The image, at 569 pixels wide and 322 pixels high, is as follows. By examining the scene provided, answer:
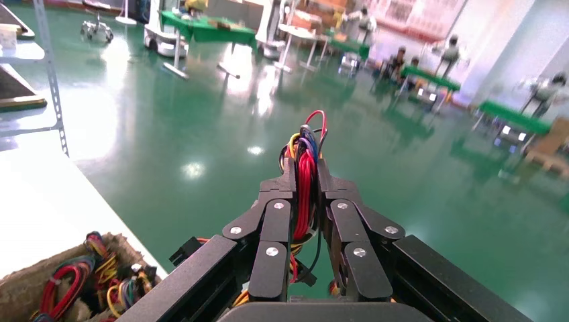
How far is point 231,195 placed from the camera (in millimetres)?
1938

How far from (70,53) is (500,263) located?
182.09 inches

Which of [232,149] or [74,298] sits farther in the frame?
[232,149]

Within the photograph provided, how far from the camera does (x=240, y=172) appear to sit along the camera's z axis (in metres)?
2.180

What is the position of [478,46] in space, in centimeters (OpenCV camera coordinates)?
(367.7, -225.0, 553.8)

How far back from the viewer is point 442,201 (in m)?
2.753

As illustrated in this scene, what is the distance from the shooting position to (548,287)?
6.952 feet

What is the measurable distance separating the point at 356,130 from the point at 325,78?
6.223ft

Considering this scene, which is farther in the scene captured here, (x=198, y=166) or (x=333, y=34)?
(x=333, y=34)

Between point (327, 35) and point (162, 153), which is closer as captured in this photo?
point (162, 153)

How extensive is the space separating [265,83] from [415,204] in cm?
248.4

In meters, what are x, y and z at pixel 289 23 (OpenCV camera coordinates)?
(0.060, -2.655, 5.482)

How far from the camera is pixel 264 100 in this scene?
11.443ft

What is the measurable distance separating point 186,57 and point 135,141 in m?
2.362

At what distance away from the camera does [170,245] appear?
1514 mm

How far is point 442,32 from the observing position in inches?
225.98

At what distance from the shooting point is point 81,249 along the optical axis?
16.04 inches

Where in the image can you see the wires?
(304, 154)
